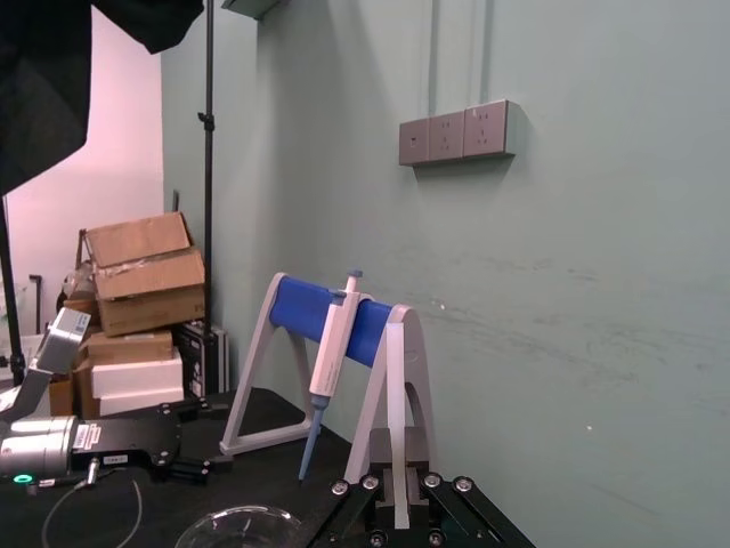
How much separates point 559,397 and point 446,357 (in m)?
0.242

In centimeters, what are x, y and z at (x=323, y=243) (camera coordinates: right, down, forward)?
(-12.7, -10.3, 123.9)

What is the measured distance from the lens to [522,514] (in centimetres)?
78.9

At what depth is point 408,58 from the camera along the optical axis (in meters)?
0.952

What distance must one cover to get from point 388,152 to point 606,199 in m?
0.500

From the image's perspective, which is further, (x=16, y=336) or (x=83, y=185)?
(x=83, y=185)

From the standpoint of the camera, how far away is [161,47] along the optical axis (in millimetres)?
1153

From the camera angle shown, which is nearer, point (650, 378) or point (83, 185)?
point (650, 378)

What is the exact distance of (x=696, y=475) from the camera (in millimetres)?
581

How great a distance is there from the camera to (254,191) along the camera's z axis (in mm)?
1565

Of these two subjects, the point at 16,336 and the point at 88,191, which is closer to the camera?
the point at 16,336

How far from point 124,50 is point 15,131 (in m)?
1.539

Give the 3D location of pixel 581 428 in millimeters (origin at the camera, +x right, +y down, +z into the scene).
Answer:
(331, 230, 697)

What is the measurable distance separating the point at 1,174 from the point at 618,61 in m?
1.312

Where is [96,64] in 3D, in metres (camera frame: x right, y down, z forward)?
(-1.383, -1.098, 2.253)

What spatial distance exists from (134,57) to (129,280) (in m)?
1.371

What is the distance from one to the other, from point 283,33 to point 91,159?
1520 millimetres

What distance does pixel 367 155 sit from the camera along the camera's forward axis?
107.2 centimetres

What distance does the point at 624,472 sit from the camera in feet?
2.134

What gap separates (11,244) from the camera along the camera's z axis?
218.6cm

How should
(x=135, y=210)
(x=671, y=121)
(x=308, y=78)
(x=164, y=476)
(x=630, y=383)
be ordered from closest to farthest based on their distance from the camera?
(x=164, y=476), (x=671, y=121), (x=630, y=383), (x=308, y=78), (x=135, y=210)

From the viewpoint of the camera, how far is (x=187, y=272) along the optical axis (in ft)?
5.954

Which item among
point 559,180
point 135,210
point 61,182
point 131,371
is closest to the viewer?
point 559,180
